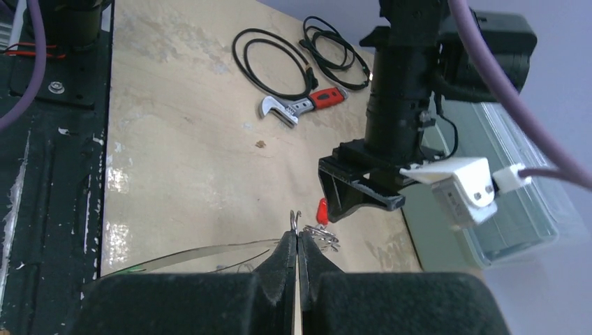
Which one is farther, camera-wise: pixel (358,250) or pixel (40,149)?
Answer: pixel (358,250)
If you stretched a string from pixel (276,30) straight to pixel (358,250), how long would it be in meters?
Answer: about 0.476 metres
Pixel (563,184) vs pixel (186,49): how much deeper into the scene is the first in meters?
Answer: about 0.111 metres
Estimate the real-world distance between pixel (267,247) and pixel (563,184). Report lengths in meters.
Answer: about 0.588 metres
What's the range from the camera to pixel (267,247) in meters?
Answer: about 0.389 metres
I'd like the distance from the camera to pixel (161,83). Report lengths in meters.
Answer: about 0.413 metres
